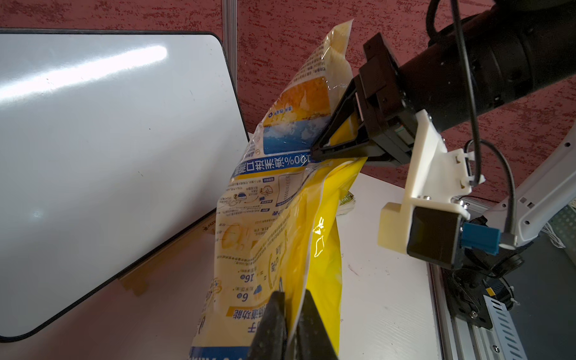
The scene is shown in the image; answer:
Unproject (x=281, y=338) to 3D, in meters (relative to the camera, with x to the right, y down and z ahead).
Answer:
(-0.002, 0.048, 0.069)

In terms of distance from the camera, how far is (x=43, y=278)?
261 mm

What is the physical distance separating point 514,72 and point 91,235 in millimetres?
449

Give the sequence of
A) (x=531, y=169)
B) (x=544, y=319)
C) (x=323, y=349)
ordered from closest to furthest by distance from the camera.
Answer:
(x=323, y=349)
(x=544, y=319)
(x=531, y=169)

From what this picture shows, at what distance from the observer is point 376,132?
150 millimetres

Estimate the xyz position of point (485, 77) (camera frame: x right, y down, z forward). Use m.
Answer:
(0.121, -0.059, 0.129)

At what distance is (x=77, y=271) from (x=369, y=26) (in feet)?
2.432

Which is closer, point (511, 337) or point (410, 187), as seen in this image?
point (410, 187)

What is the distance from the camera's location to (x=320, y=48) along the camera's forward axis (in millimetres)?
204

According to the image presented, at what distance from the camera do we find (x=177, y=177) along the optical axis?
0.373 metres

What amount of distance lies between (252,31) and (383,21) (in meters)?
0.384

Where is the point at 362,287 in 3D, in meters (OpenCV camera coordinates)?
(0.144, 0.195, 0.416)

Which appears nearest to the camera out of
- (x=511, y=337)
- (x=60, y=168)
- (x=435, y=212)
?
(x=435, y=212)

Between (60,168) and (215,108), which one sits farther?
(215,108)

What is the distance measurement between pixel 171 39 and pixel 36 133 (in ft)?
0.709

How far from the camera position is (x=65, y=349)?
0.291m

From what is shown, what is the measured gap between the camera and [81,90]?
274 millimetres

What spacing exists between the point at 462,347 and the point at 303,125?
0.447m

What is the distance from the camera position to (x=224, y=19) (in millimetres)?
659

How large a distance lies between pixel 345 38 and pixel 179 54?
295mm

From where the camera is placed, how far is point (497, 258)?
36.1cm

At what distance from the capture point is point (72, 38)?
0.263 metres

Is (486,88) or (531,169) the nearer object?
(486,88)
